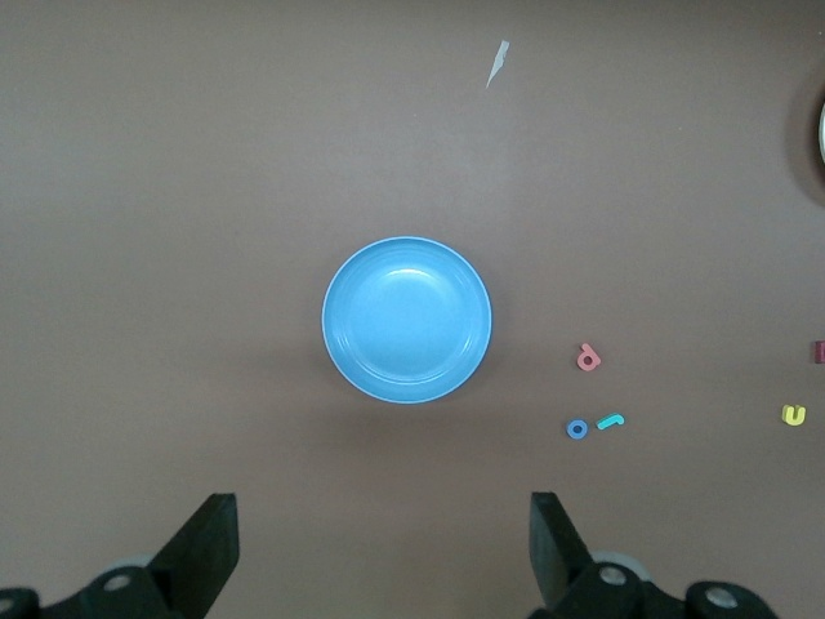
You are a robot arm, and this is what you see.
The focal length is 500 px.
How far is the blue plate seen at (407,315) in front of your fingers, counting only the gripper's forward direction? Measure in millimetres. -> Estimated 445mm.
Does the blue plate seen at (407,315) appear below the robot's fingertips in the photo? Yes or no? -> No.
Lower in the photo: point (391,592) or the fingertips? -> Point (391,592) is lower in the photo.
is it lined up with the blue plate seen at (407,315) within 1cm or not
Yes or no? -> no
